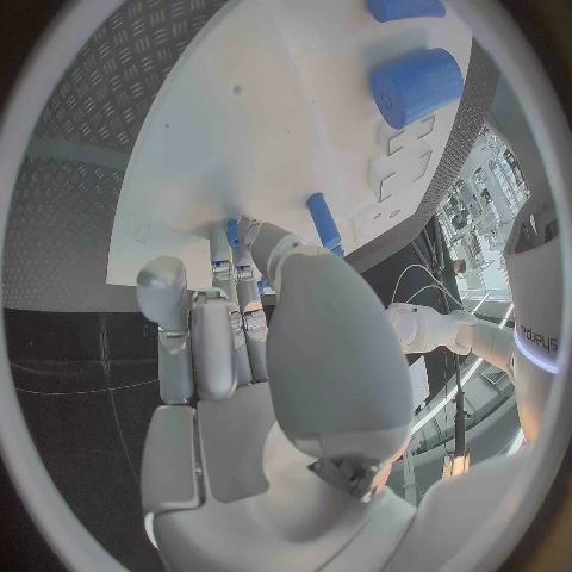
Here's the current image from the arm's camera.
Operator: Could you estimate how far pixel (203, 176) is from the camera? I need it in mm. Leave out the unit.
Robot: 86
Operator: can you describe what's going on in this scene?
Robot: a grey robotic hand is at the edge of a white tabletop, with its fingertips near a small blue piece. other blue cylinders sit on the table, and there's a patterned grey surface beyond it. off to the right you can see another white robot part and a bright, busy background.
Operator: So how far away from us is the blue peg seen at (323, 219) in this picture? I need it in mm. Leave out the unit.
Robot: 122
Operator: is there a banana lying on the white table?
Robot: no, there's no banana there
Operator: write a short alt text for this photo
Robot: a grey robot hand reaches over a white table with blue cylinders on it, seen through a round fisheye view.
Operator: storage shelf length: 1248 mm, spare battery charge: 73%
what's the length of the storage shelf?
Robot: the storage shelf is 1248 mm long.
